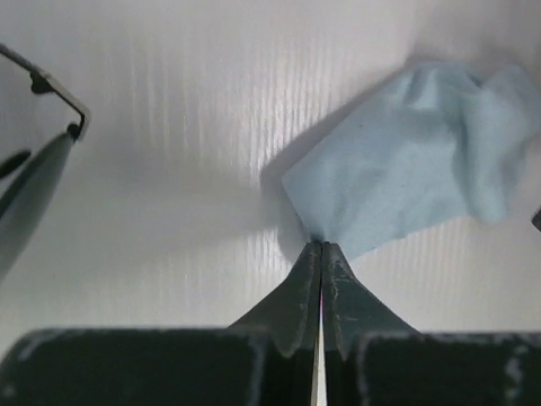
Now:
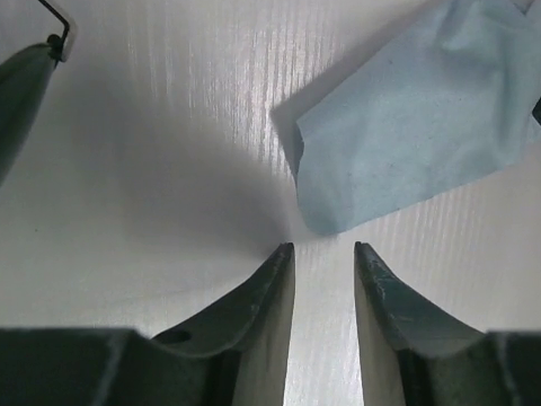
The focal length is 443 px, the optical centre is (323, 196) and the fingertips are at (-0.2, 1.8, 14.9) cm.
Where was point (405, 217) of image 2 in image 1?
[382, 255]
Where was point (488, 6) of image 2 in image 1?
[445, 73]
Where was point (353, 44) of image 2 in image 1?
[326, 111]
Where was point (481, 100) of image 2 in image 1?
[444, 153]
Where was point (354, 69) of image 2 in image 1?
[328, 131]
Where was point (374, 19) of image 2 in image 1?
[344, 89]
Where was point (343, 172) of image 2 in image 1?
[326, 215]
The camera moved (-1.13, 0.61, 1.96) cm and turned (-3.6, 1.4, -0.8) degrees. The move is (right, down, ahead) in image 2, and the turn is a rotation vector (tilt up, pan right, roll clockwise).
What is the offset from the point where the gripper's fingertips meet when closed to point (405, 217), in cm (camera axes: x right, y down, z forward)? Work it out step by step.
Same point in image 1: (382, 255)
Lens distortion: small
Corrected for the turn = (382, 255) rotated by (3.6, -1.4, 0.8) degrees = (370, 227)
Shift in x = 370 - 405 = -35 px
Pixels from centre = 370 - 323 = 47 px
Depth = (focal length × move right - pixels from centre × move ahead) / shift = (443 × (-1.13) - 47 × 1.96) / (-35) = (-500.59 - 92.12) / (-35) = -592.71 / (-35) = 16.9 cm
Right of the camera = (x - centre x) × depth / focal length = (405 - 323) × 16.9 / 443 = 3.1 cm
Down from the camera = (y - centre y) × depth / focal length = (217 - 196) × 16.9 / 443 = 0.8 cm
Offset = (right, down, depth) - fingertips = (3.1, 0.8, 16.9) - (-0.2, 1.8, 14.9) = (3.3, -1.0, 2.0) cm
Between the fingers? no
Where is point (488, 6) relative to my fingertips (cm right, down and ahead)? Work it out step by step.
Same point in image 1: (445, 73)
Lens distortion: small
Corrected for the turn = (445, 73) rotated by (3.6, -1.4, 0.8) degrees = (438, 45)
Shift in x = 438 - 488 = -50 px
Pixels from centre = 438 - 323 = 115 px
Depth = (focal length × move right - pixels from centre × move ahead) / shift = (443 × (-1.13) - 115 × 1.96) / (-50) = (-500.59 - 225.4) / (-50) = -725.99 / (-50) = 14.5 cm
Right of the camera = (x - centre x) × depth / focal length = (488 - 323) × 14.5 / 443 = 5.4 cm
Down from the camera = (y - centre y) × depth / focal length = (6 - 196) × 14.5 / 443 = -6.2 cm
Offset = (right, down, depth) - fingertips = (5.4, -6.2, 14.5) - (-0.2, 1.8, 14.9) = (5.6, -8.0, -0.4) cm
Between the fingers? no
